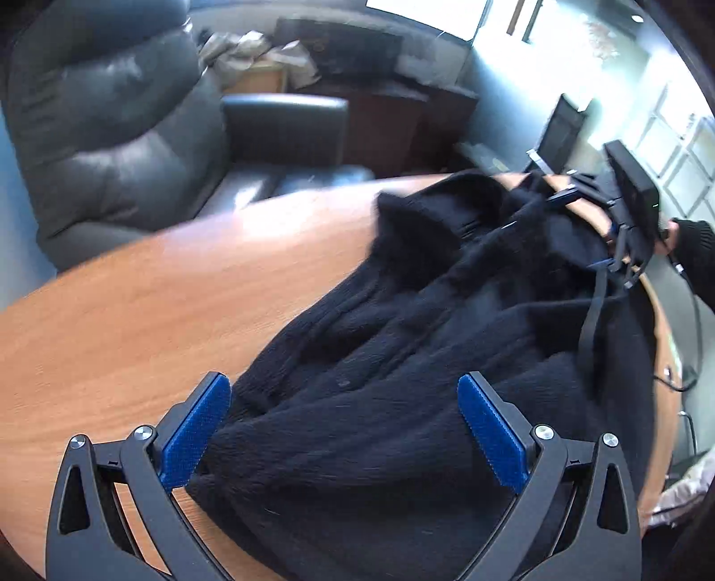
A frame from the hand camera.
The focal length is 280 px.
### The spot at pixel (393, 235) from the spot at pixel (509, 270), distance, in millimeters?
About 108 mm.

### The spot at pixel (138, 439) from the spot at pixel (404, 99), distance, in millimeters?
About 1438 mm.

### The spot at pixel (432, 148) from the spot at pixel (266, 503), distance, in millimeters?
About 1848 mm.

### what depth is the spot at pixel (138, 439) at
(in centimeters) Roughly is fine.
It's roughly 6 cm from the lens.

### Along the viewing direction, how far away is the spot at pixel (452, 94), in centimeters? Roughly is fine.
120 cm.

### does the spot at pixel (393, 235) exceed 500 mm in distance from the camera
no

